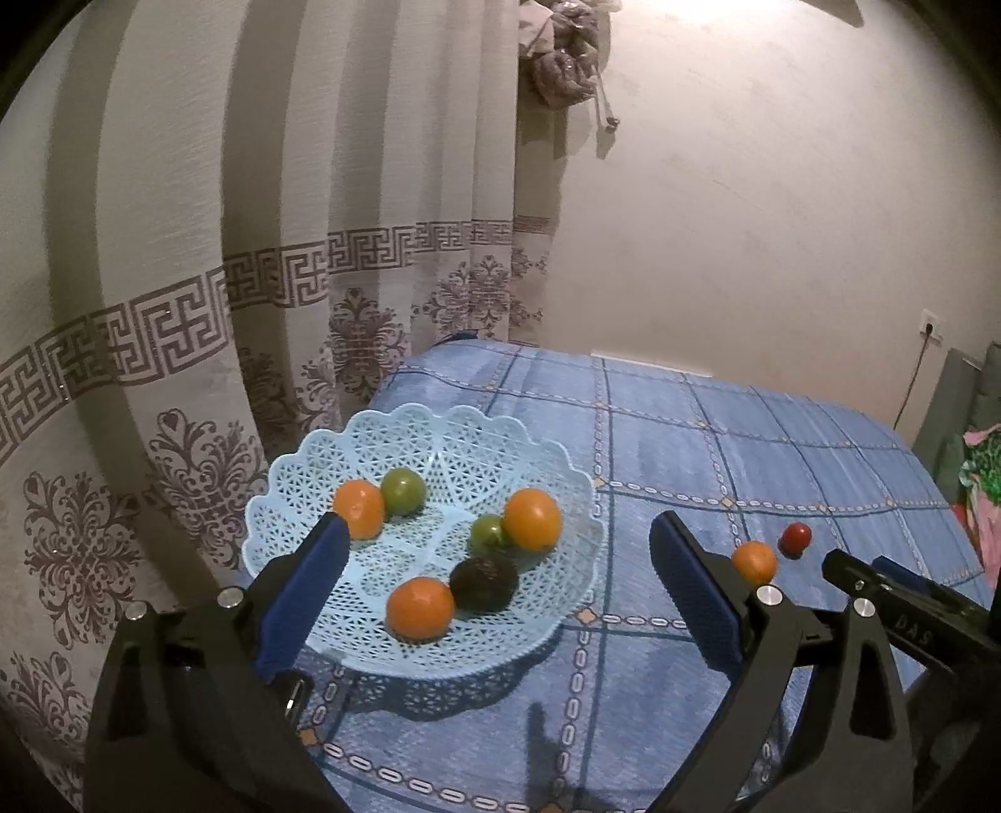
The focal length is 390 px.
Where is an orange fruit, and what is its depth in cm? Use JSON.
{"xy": [533, 520], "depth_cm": 22.7}
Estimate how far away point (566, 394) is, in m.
0.440
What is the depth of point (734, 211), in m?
0.869
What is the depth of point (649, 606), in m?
0.217
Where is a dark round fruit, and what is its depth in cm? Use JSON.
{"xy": [481, 583], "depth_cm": 19.7}
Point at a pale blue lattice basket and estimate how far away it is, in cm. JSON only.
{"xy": [470, 458], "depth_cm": 30.4}
